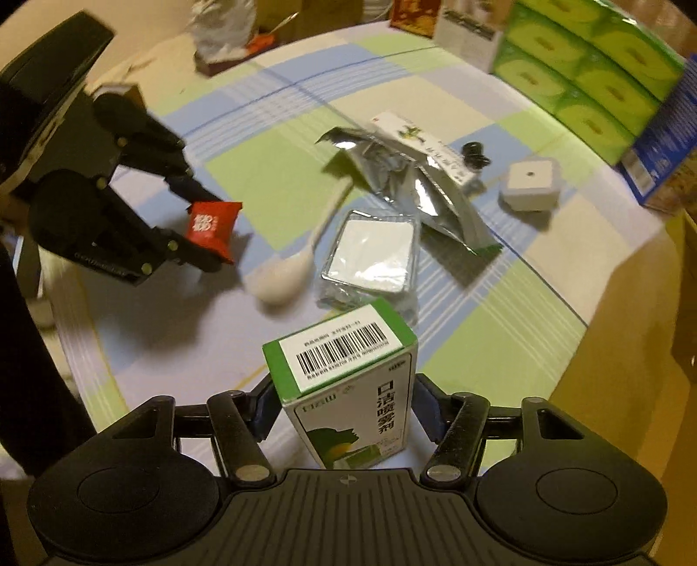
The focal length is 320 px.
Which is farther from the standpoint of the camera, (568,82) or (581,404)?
(568,82)

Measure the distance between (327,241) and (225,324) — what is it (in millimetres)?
105

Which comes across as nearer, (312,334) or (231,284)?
(312,334)

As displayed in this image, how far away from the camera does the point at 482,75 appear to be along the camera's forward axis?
421 mm

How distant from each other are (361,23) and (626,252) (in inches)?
56.36

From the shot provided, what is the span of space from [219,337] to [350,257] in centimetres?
11.1

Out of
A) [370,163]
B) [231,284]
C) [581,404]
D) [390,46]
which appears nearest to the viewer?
[581,404]

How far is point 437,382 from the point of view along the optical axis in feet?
0.73

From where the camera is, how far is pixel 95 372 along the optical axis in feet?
0.66

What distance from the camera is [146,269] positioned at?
0.518 feet

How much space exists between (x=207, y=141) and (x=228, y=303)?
0.20m

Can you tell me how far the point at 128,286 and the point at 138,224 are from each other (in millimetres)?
115

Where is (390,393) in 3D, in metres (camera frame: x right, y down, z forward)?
(0.016, 0.034, 0.116)

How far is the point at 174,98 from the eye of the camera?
0.35 m

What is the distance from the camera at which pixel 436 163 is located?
0.24 meters

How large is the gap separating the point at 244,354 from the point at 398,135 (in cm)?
24.5

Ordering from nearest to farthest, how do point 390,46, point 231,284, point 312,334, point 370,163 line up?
1. point 312,334
2. point 231,284
3. point 370,163
4. point 390,46

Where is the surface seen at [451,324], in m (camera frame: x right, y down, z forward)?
(0.081, 0.018, 0.244)

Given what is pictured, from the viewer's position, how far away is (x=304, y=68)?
0.39 meters

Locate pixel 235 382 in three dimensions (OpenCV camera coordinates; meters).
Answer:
(-0.077, 0.057, 0.212)

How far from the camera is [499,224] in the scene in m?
0.29

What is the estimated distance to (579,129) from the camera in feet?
1.20

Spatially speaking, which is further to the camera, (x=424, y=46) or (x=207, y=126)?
(x=424, y=46)
